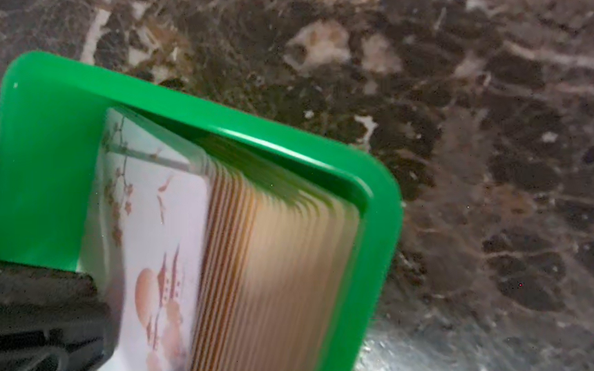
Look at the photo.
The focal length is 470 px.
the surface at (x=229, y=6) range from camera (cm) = 13.0
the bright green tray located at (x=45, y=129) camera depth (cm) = 11.2
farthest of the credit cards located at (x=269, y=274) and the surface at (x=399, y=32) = surface at (x=399, y=32)
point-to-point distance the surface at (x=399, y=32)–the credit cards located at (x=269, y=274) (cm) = 6.5
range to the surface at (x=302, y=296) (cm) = 10.1
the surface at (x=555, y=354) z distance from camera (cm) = 12.9
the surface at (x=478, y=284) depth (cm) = 12.9
